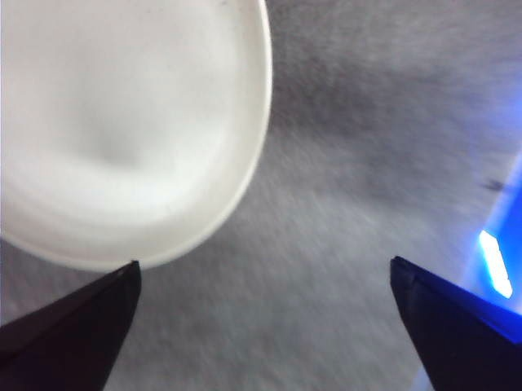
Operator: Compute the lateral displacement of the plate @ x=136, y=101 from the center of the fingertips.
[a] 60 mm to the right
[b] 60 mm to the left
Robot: b
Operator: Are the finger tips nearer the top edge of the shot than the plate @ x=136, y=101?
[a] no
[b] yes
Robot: a
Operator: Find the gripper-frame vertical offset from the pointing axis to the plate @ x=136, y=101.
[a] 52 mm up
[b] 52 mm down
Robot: a
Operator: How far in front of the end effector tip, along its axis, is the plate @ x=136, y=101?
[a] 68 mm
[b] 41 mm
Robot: a
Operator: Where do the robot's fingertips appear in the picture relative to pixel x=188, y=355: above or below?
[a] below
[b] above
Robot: b
